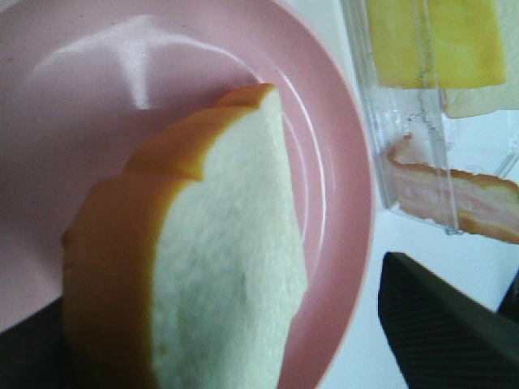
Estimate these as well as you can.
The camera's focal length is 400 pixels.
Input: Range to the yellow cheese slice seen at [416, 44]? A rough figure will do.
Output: 220 mm
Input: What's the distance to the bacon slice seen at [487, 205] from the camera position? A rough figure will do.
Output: 231 mm
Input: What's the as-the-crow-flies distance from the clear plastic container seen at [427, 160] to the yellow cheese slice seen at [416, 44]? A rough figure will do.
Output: 72 mm
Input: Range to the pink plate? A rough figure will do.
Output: 140 mm
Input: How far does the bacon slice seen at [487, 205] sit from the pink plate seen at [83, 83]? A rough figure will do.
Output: 218 mm
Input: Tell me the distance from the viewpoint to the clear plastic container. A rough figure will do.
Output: 250 mm
